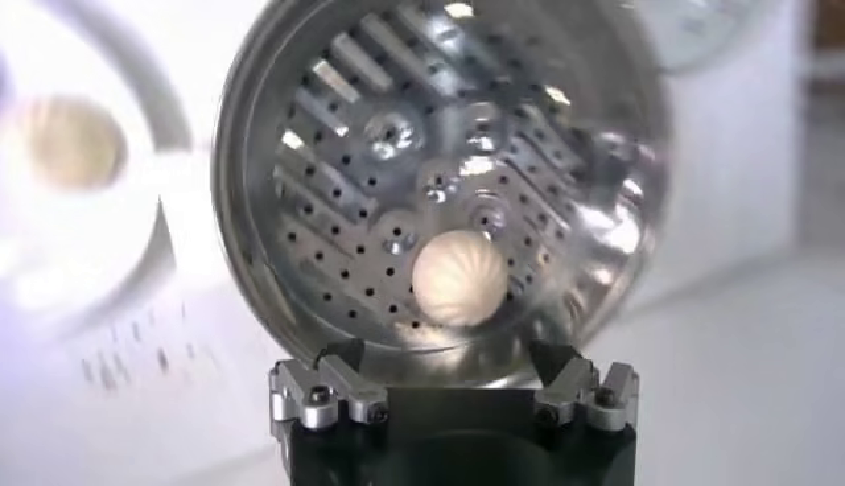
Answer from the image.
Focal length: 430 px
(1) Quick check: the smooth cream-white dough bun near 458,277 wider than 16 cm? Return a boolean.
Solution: false
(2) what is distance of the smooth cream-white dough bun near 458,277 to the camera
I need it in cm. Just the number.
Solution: 33.5
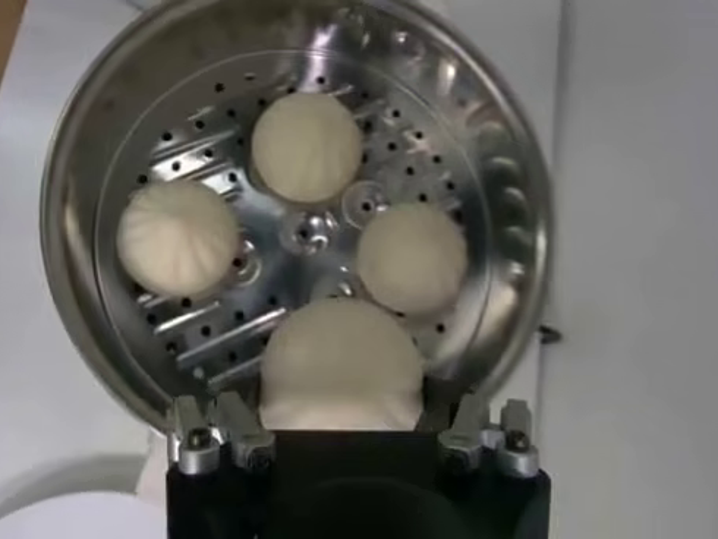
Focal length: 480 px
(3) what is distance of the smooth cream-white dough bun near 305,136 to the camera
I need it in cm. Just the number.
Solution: 30.9
